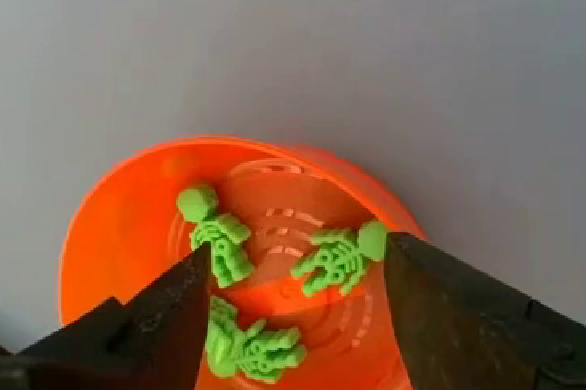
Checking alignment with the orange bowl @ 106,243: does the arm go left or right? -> Left.
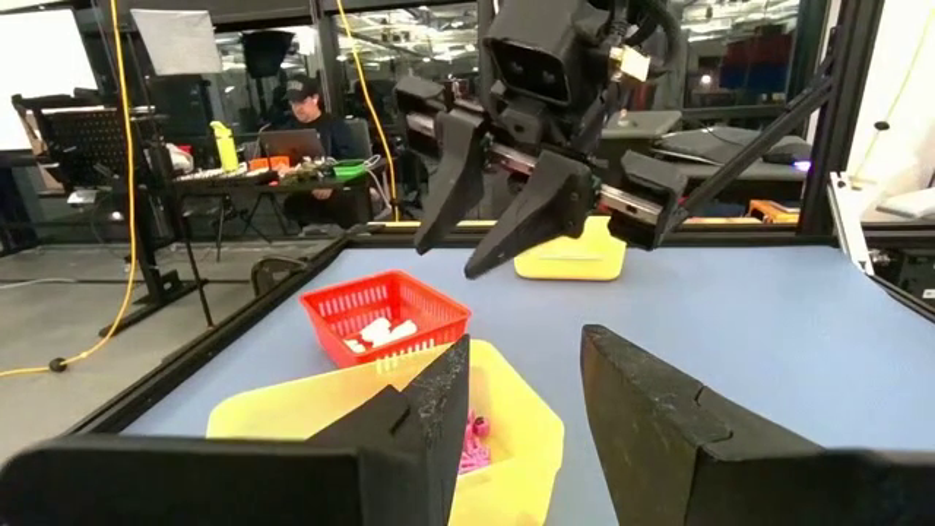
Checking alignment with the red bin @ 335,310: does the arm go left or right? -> Left.
